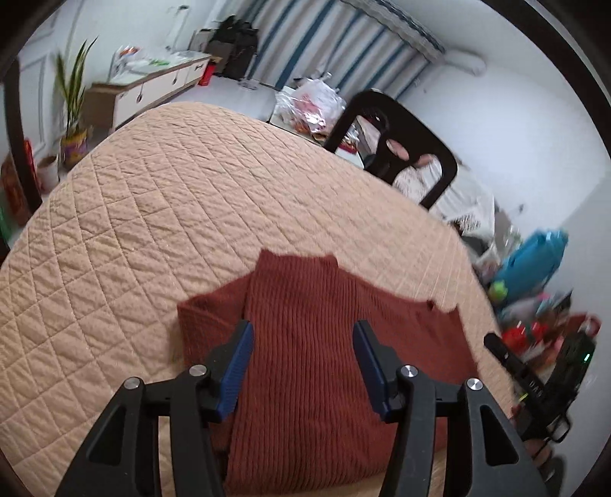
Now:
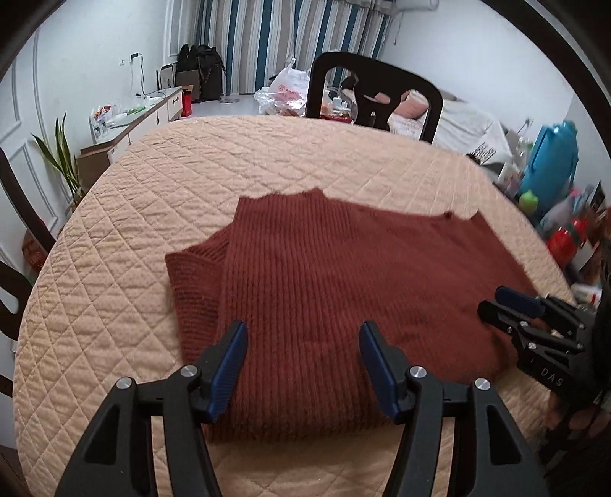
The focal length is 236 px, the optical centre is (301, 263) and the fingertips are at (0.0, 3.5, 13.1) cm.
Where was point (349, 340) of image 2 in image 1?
[342, 423]
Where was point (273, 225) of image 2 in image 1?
[291, 295]
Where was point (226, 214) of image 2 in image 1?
[239, 257]
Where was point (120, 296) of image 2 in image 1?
[113, 325]
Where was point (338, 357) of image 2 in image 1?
[333, 437]
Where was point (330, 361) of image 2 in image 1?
[326, 438]
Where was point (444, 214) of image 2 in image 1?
[427, 302]
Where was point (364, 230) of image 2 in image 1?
[364, 312]
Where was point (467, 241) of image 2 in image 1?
[440, 335]
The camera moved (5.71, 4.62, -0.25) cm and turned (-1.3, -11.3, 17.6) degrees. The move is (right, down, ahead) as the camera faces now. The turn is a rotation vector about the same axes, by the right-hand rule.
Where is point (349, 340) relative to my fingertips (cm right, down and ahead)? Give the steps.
In image 1: (342, 423)
Lens distortion: too large to triangulate
Depth ≈ 13.1 cm
Right of the camera ≈ 2.9 cm
Down from the camera ≈ 4.5 cm
From the fingertips = (right, down, depth) − fingertips = (2.9, 4.5, 13.1) − (0.0, 3.5, 13.1) = (2.9, 1.0, 0.0) cm
Between the fingers? maybe
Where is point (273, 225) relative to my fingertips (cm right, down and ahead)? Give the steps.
In image 1: (291, 295)
Lens distortion: small
Without the rotation = (291, 295) rotated by (1.3, 11.3, -17.6) degrees = (347, 284)
Shift in x = 347 − 273 = 74 px
Pixels from centre = 347 − 301 = 46 px
Depth = (focal length × move right − pixels from centre × move ahead) ÷ shift = (236 × 5.71 − 46 × (-0.25)) ÷ 74 = (1347.56 − (-11.5)) ÷ 74 = 1359.06 ÷ 74 = 18.4 cm
Right of the camera = (x − centre x) × depth ÷ focal length = (273 − 301) × 18.4 ÷ 236 = -2.2 cm
Down from the camera = (y − centre y) × depth ÷ focal length = (225 − 263) × 18.4 ÷ 236 = -3.0 cm
From the fingertips = (right, down, depth) − fingertips = (-2.2, -3.0, 18.4) − (0.0, 3.5, 13.1) = (-2.2, -6.5, 5.3) cm
Between the fingers? no
